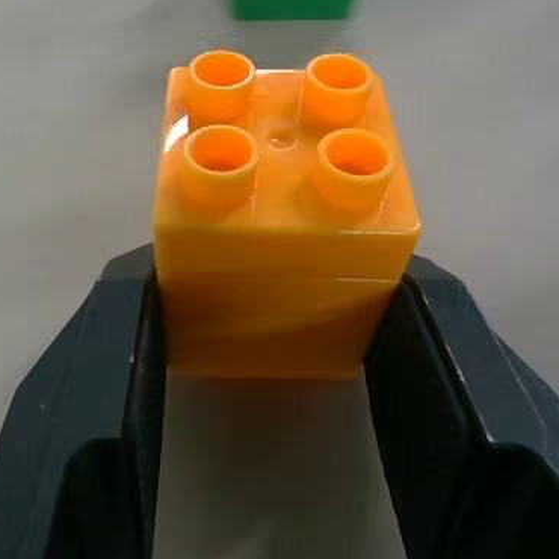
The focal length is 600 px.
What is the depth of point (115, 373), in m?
0.06
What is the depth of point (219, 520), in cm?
8.0
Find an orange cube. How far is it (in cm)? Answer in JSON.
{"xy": [286, 216], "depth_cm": 7.2}
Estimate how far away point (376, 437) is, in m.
0.08
